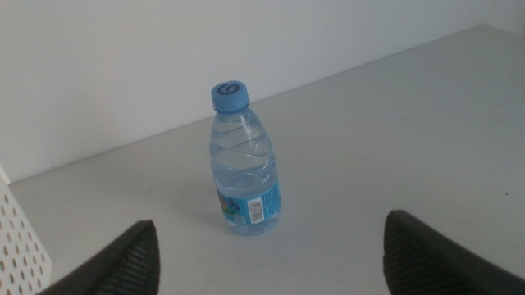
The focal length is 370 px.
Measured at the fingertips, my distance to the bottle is 22.2 cm.
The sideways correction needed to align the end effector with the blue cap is 3.1 cm to the left.
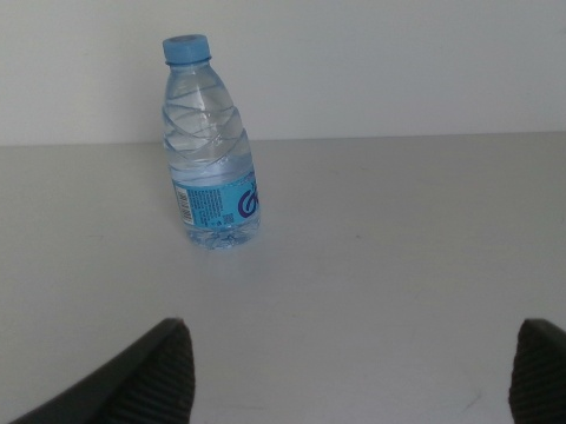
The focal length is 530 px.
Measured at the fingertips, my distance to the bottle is 29.1 cm.
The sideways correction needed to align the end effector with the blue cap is 10.2 cm to the left.
